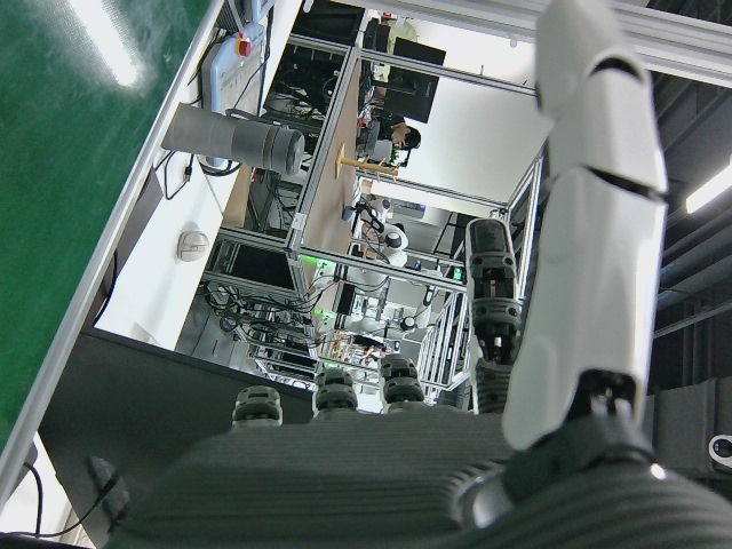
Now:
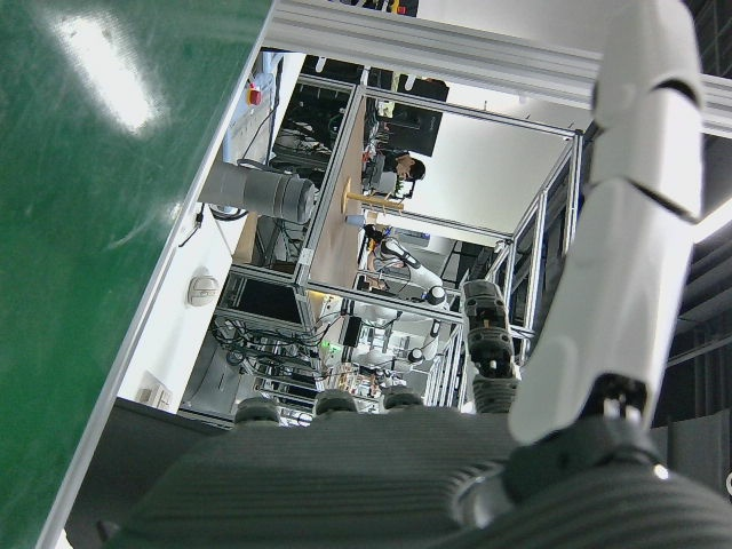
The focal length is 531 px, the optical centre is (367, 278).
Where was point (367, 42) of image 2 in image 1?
out of view
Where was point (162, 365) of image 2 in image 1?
[153, 319]
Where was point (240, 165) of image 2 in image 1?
[229, 115]
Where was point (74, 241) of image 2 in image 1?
[41, 123]
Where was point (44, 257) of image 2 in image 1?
[8, 131]
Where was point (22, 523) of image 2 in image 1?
out of view
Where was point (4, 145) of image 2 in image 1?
out of view
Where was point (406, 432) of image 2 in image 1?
on the gripper
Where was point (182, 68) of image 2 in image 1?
out of view
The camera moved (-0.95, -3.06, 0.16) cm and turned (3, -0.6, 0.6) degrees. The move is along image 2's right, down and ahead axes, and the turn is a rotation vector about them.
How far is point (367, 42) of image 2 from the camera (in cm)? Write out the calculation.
Same point in image 1: out of view, so can't triangulate
Estimated depth ~ 58.8 cm
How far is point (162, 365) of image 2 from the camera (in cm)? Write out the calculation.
Same point in image 1: (153, 319)
Lens distortion: small
Without the rotation = (153, 319) rotated by (-3, 0.6, -0.6) degrees = (159, 349)
Disparity in y = 349 - 365 = -16 px
Pixels from centre = 349 - 278 = 71 px
Depth = (focal length * move down - pixels from centre * move ahead) / disparity = (531 * (-3.06) - 71 * 0.16) / (-16) = (-1624.86 - 11.36) / (-16) = -1636.22 / (-16) = 102.3 cm
